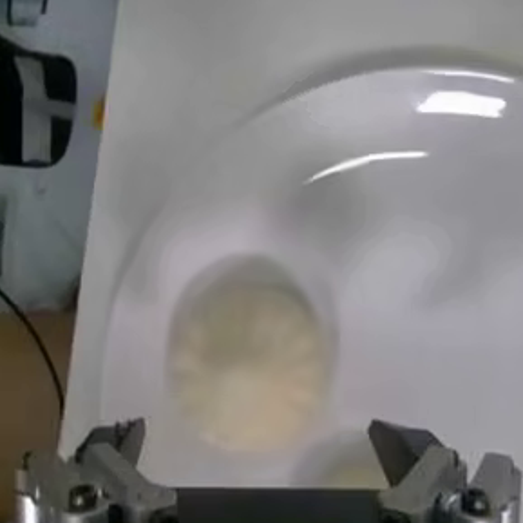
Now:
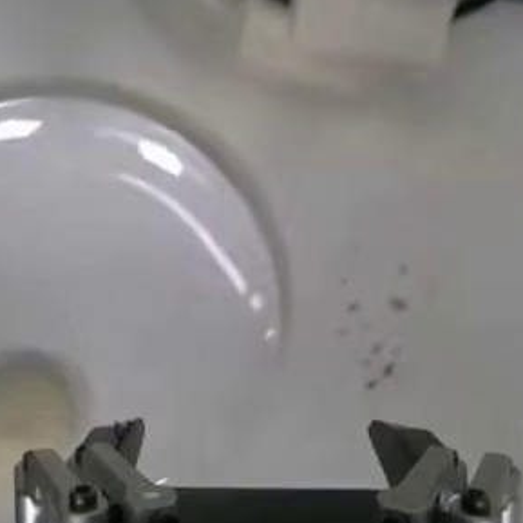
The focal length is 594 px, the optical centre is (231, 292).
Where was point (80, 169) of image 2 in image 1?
[430, 169]
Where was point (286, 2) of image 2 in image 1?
out of view
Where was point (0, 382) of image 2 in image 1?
[337, 479]
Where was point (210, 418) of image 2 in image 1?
out of view
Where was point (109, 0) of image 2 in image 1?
out of view
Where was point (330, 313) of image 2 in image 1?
out of view
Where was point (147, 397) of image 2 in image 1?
out of view
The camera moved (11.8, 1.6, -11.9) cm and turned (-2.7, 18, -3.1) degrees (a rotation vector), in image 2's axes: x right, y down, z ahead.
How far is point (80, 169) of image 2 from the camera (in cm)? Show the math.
In image 1: (430, 169)
Lens distortion: small
Without the rotation = (430, 169) rotated by (2.7, -18, 3.1) degrees = (244, 152)
Shift in x = 244 - 80 = 164 px
Pixels from centre = 244 - 231 = 13 px
Depth = (focal length · move right - pixels from centre · move ahead) / shift = (594 · 11.8 - 13 · (-11.9)) / 164 = (7009.2 - (-154.7)) / 164 = 7163.9 / 164 = 43.7 cm
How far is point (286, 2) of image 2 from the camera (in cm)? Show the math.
In image 1: out of view, so can't triangulate
Estimated depth ≈ 32.2 cm
